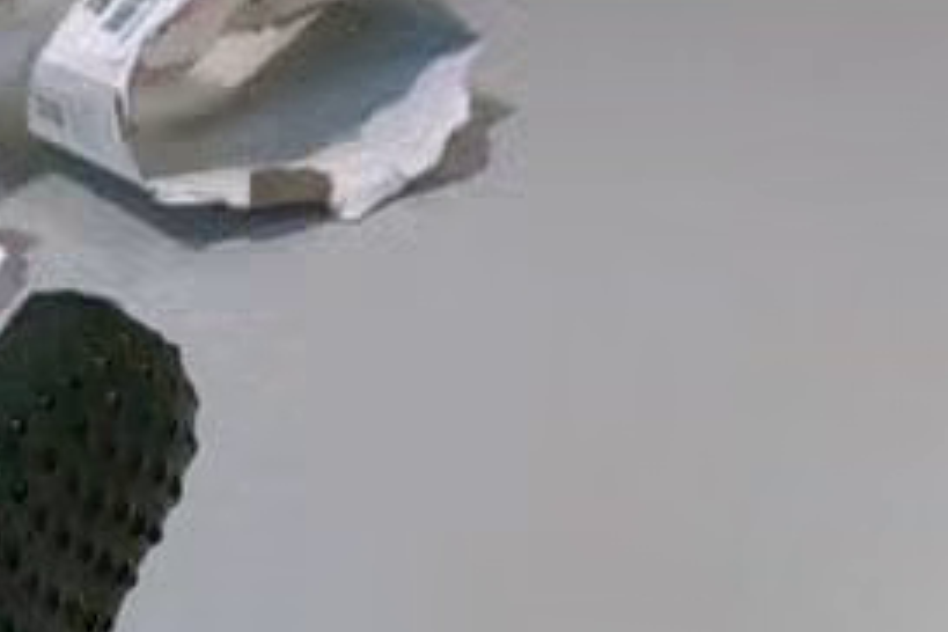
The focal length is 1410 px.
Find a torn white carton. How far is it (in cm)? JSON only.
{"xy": [230, 71], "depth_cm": 31.5}
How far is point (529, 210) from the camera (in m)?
0.302
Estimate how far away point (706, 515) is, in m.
0.213
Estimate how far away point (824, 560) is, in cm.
20.2
